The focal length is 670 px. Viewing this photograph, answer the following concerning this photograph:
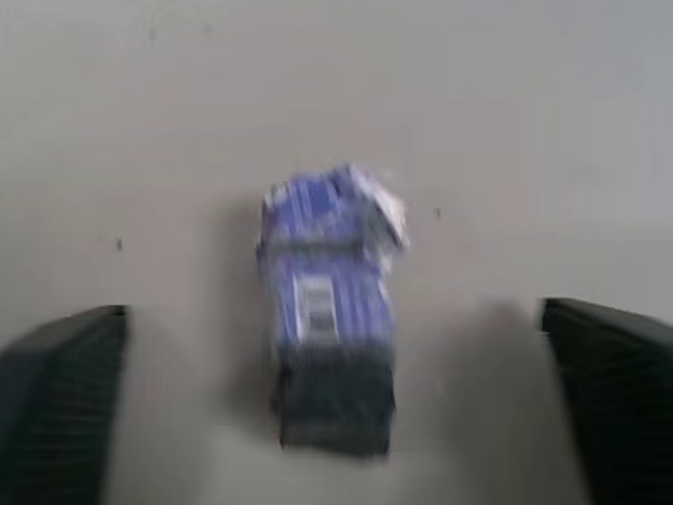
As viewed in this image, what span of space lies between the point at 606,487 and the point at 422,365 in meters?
0.03

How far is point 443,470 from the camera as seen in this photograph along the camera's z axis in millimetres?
94

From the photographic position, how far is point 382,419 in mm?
90

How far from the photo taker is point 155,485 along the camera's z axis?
88mm

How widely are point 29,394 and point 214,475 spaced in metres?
0.03

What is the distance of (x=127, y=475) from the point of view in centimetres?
8.8

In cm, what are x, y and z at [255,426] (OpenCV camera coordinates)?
(-1.2, 2.5, 9.5)

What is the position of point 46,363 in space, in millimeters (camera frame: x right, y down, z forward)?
(-32, 12, 70)

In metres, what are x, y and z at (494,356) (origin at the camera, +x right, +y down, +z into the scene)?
(0.024, 0.016, 0.105)

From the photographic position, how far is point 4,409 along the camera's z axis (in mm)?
63

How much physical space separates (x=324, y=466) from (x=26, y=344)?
1.72 inches

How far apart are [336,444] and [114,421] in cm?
3.1

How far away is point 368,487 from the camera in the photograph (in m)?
0.09

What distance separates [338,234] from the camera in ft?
0.33

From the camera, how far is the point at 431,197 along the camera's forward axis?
12.1 centimetres

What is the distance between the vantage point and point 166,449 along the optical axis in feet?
0.30
